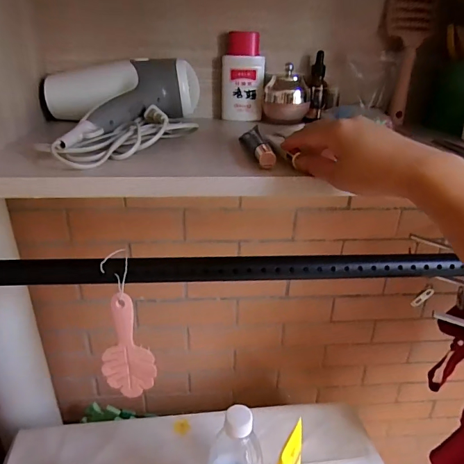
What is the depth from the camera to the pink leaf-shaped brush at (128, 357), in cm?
53.3
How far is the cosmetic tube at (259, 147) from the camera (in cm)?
43.6
